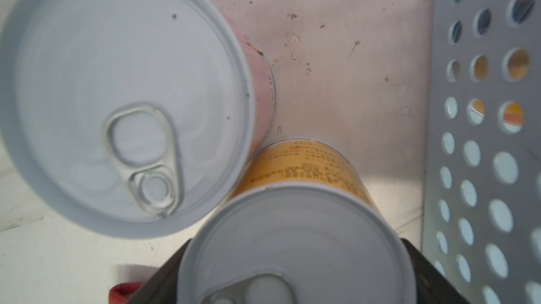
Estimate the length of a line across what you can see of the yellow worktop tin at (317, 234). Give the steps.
True size ≈ 6.0 cm
Edges: (196, 234), (396, 234)
Apparent size = 396 - 196 = 200 px
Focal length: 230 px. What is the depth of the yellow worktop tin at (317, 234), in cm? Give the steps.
Distance = focal length · true size / apparent size = 230 · 6.0 / 200 = 6.9 cm
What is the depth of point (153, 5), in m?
0.063
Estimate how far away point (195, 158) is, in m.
0.070
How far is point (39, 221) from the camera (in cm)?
13.8
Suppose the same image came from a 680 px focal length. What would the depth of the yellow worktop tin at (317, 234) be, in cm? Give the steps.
Distance = focal length · true size / apparent size = 680 · 6.0 / 200 = 20.4 cm
